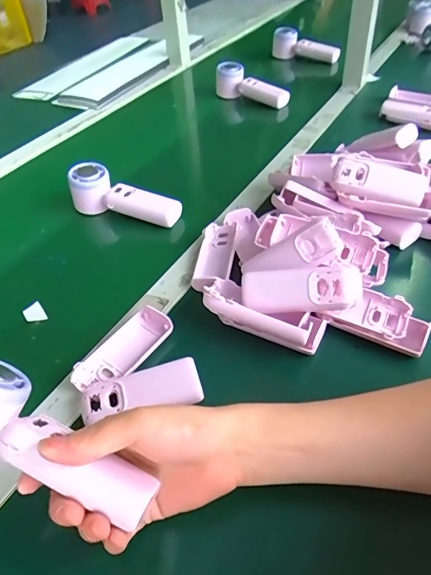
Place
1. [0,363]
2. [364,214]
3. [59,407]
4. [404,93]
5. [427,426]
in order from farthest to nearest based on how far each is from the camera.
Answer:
[404,93] → [364,214] → [59,407] → [0,363] → [427,426]

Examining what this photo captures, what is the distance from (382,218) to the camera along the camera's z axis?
0.51 metres

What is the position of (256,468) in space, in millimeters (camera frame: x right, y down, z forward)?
(29, 127, 299)

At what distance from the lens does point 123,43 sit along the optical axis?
1298 mm

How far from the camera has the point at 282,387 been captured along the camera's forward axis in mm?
427

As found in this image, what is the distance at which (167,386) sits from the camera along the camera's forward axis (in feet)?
1.24

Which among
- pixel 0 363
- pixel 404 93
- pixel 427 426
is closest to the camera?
pixel 427 426

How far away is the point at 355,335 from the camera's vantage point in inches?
16.61

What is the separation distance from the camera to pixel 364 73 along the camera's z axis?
86.9 cm

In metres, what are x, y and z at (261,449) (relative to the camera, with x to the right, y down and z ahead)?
(0.032, 0.113, 0.297)

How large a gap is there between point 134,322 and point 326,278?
0.20 meters

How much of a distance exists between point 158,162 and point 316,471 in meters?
1.13

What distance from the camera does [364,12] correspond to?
772 mm

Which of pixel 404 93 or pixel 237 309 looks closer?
pixel 237 309

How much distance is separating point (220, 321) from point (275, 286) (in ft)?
0.22

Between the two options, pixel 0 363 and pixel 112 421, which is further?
pixel 0 363

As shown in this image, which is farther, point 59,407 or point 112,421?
point 59,407

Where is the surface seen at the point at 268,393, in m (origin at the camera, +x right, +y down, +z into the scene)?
(0.053, 0.107, 0.431)

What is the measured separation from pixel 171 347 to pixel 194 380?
3.14 inches

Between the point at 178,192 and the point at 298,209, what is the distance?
34.75 inches

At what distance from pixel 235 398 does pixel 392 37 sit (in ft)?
3.46

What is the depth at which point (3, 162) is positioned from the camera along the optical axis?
2.534ft

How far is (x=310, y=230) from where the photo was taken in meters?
0.42
